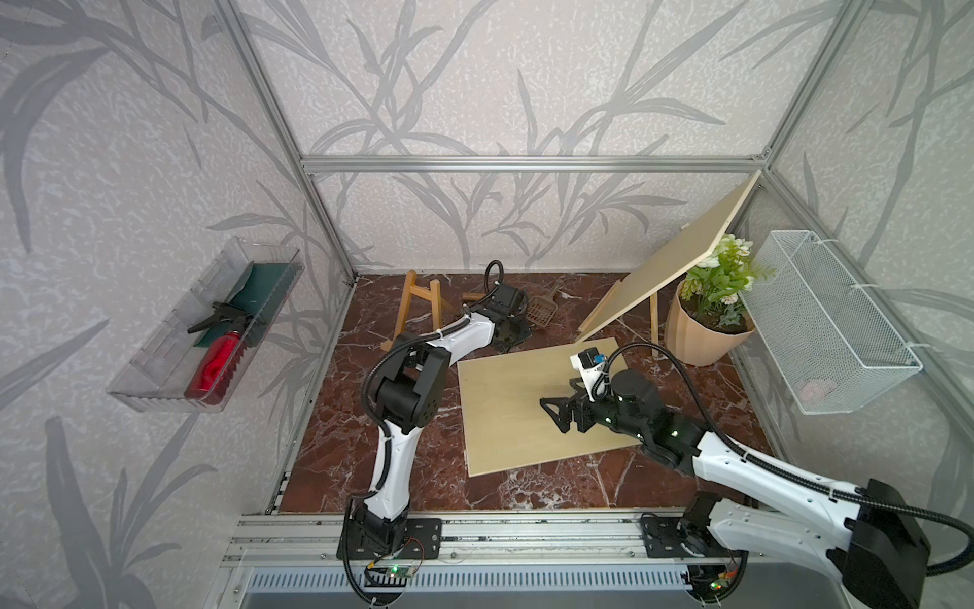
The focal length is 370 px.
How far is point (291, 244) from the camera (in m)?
0.96
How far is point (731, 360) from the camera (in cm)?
103.3
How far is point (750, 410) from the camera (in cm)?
93.0
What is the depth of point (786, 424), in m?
0.93
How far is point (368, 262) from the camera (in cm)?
124.0
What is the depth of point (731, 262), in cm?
82.8
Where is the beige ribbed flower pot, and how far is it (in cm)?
(687, 341), 93.2 cm
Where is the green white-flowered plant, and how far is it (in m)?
(720, 283), 0.840 m
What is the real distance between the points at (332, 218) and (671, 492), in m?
1.13
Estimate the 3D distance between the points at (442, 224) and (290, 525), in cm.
82.4
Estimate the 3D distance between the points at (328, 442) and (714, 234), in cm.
91.9
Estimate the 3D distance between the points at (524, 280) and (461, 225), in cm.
26.6
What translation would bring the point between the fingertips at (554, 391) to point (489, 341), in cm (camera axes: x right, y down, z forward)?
-13.2, -10.5, -2.2
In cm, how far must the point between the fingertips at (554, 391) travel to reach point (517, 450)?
19.3
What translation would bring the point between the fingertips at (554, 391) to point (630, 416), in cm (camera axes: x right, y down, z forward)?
10.6, 0.5, -16.2
